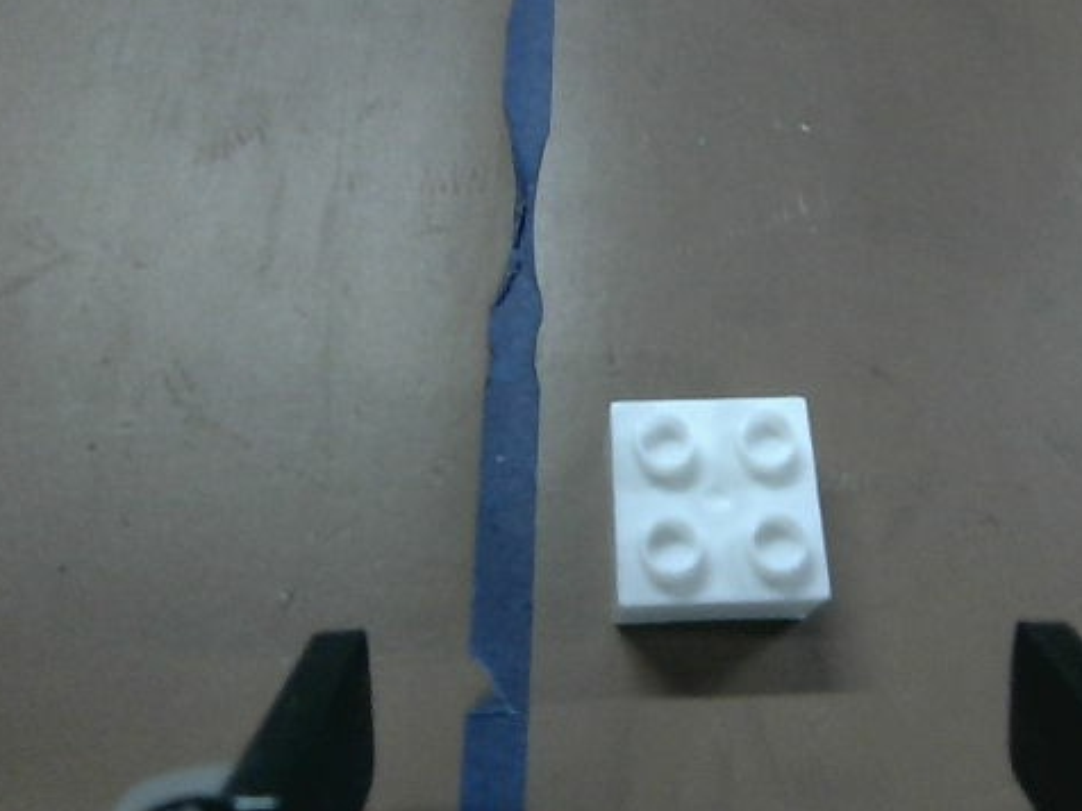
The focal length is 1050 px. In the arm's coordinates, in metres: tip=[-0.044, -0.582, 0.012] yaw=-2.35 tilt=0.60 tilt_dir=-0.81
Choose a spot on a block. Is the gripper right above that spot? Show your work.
Block: pixel (717, 494)
Where the gripper would land: (681, 671)
Gap right in the image ≈ 0.004 m
Gap up in the image ≈ 0.023 m
Image right, in the arm's axes = (cos(yaw), sin(yaw)) = (cos(-2.35), sin(-2.35)) = (-0.703, -0.711)
Image up, in the arm's axes = (-sin(yaw), cos(yaw)) = (0.711, -0.703)
Move = gap right × image right + gap up × image up = 0.004 × (-0.703, -0.711) + 0.023 × (0.711, -0.703) = (0.014, -0.019) m
New position = tip + move = (-0.044, -0.582) + (0.014, -0.019) = (-0.030, -0.601) m
Distance to move = √(0.014² + (-0.019)²) = 0.024 m
Lined up (within 0.02 m)? 0.024 ≥ 0.02, so no
